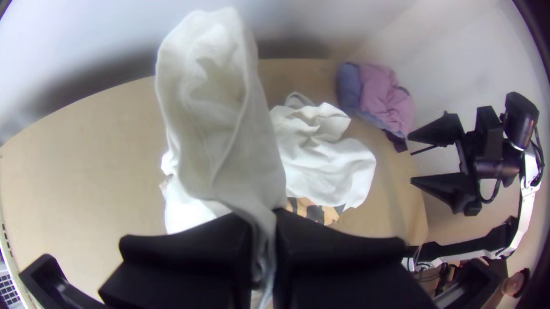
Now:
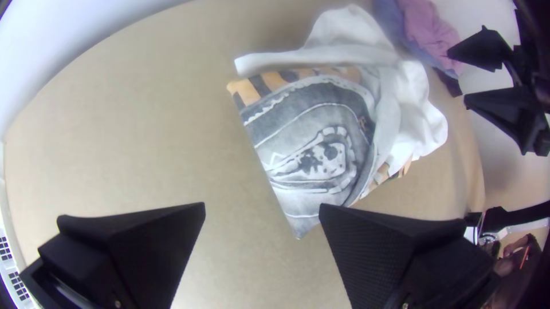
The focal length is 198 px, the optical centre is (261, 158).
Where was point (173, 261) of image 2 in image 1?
on the gripper
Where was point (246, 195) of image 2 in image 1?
hidden
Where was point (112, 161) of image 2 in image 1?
[125, 205]
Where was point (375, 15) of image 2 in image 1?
[337, 86]
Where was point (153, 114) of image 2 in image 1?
[159, 174]
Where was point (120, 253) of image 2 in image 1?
on the gripper
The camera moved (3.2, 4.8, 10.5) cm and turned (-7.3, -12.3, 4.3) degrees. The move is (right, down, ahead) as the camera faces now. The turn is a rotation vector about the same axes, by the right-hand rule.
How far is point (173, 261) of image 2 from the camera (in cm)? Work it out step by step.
Same point in image 1: it moves with the camera, so can't triangulate
Depth by eye ~ 7.3 cm
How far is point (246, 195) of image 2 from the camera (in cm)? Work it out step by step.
Same point in image 1: hidden, so can't triangulate
Depth by eye ~ 20.9 cm
